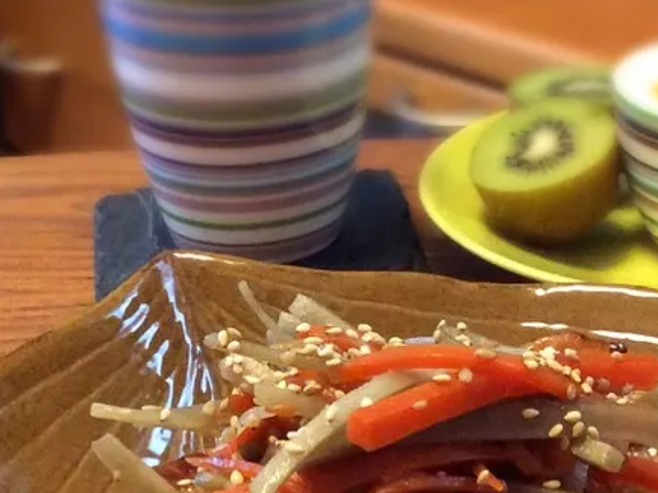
In this picture, how far from the camera is the dark coaster under cup at pixel (350, 249)?
approx. 68.0 cm

Checking: how far is the striped ceramic cup at pixel (241, 62) from my camera right now?
approx. 64.5 cm

Does pixel (426, 38) lie farther from the camera than pixel (73, 179)? Return a boolean.
true

How far does the camera sit from pixel (542, 301)?
approx. 57.8 cm

